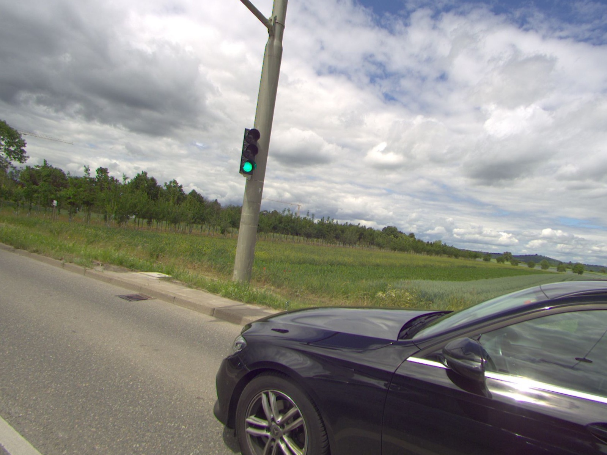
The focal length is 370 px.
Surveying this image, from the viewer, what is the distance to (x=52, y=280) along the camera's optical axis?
756 centimetres

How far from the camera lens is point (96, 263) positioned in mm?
9300

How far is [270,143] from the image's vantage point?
7784 mm

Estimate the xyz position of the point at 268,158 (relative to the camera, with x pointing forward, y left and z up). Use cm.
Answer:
(782, 71, 136)

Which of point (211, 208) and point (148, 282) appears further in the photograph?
point (211, 208)

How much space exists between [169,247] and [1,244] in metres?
9.69

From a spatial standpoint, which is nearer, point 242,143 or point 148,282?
point 242,143

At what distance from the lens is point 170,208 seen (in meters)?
44.6

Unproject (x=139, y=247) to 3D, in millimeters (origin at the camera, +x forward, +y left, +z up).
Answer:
(21519, 9107, -1071)

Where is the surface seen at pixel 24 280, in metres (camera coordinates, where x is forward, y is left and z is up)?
(7.36, 5.20, -0.95)

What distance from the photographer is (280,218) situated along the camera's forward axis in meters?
69.7

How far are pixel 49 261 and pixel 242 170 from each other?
5.61 meters

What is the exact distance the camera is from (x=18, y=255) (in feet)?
34.1

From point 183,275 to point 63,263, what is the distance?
109 inches

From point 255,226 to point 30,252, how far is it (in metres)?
6.51

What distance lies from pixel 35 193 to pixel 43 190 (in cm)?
84

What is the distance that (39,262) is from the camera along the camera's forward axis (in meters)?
9.59

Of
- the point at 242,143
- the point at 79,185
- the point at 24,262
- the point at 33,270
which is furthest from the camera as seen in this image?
the point at 79,185

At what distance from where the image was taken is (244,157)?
7273 millimetres

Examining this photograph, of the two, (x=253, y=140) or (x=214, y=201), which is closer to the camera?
(x=253, y=140)

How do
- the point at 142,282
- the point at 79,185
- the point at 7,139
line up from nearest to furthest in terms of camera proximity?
the point at 142,282 → the point at 79,185 → the point at 7,139

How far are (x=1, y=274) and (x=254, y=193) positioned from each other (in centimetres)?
503

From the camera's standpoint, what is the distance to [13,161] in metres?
58.7
